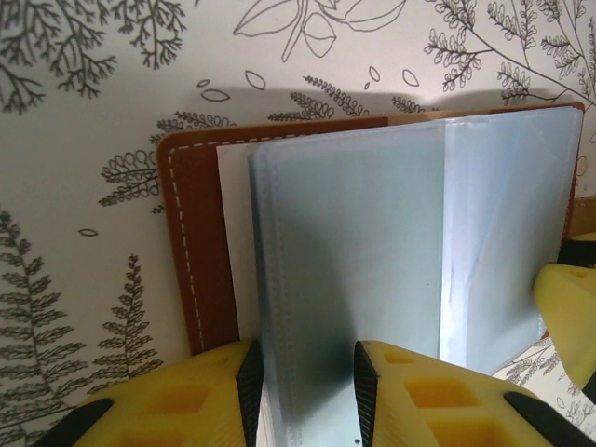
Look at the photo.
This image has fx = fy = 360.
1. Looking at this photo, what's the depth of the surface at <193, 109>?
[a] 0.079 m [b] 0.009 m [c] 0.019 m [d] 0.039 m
[a] 0.079 m
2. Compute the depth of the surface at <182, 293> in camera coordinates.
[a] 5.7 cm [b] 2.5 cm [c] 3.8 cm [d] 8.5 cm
[d] 8.5 cm
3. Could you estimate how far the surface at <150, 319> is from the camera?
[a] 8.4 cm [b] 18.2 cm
[a] 8.4 cm
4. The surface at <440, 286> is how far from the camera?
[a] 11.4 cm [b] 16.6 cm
[a] 11.4 cm
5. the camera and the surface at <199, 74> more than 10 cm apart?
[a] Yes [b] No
[b] No
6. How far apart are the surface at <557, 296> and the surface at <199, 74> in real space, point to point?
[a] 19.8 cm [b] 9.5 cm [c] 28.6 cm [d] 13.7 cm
[d] 13.7 cm
